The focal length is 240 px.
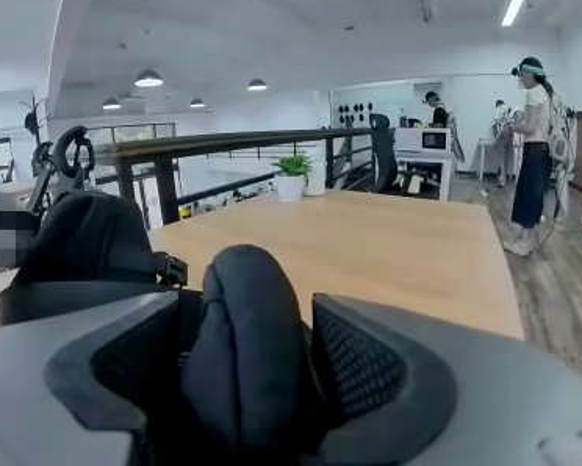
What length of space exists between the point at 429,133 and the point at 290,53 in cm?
490.8

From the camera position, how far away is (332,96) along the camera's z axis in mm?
5765

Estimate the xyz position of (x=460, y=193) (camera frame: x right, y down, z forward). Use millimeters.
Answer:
(2807, -519, 3587)

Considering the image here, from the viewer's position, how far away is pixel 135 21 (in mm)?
2553

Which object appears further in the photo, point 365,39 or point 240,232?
point 365,39

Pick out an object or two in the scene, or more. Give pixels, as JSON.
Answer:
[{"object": "padded strap", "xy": [241, 318]}]

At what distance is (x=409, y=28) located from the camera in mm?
4018

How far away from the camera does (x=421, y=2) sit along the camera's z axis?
117.99 inches

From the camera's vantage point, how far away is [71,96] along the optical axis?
11.225 feet

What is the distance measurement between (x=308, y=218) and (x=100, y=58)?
6030mm

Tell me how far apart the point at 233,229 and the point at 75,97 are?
254.65 inches

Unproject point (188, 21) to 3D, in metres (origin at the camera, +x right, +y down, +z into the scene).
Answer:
(-1.881, -4.139, 3.135)

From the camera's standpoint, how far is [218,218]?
747mm

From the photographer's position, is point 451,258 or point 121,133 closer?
point 451,258

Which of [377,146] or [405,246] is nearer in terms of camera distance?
[405,246]

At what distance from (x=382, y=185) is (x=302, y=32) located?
498.5 cm

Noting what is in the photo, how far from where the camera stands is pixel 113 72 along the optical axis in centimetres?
351.8

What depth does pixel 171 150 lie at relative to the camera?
73.1cm
